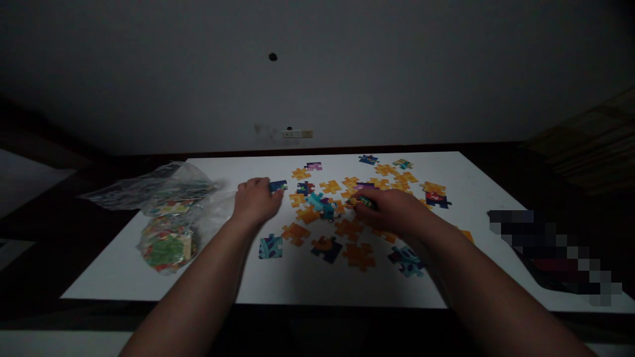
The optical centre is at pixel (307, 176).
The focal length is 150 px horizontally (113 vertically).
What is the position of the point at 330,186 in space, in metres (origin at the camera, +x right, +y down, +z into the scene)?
(0.061, 0.035, 0.402)

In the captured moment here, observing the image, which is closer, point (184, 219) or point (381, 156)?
point (184, 219)

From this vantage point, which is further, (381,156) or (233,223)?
(381,156)

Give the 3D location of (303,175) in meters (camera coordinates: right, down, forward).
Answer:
(-0.012, -0.002, 0.436)

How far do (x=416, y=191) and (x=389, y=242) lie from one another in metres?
0.179

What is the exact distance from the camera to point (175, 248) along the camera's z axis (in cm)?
27.8

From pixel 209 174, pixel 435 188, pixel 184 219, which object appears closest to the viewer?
pixel 184 219

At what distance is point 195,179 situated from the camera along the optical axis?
1.097 feet

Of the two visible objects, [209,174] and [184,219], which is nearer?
[184,219]

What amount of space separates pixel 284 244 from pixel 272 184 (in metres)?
0.197

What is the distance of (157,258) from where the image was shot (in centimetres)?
27.2

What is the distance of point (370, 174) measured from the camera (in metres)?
0.426

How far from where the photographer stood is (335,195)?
15.06 inches

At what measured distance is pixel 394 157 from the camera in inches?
18.44

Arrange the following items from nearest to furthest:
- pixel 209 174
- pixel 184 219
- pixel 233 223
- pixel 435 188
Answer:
pixel 233 223 < pixel 184 219 < pixel 435 188 < pixel 209 174

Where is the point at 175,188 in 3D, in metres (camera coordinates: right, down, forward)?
(-0.283, 0.036, 0.328)

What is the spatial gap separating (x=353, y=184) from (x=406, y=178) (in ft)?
0.486

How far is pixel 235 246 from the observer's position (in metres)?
0.253

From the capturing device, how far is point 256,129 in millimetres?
1240

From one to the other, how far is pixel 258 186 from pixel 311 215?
15.2 cm

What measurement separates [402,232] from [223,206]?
0.373 m

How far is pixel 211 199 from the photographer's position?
36.1cm

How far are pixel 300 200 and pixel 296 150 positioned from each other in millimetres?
1141
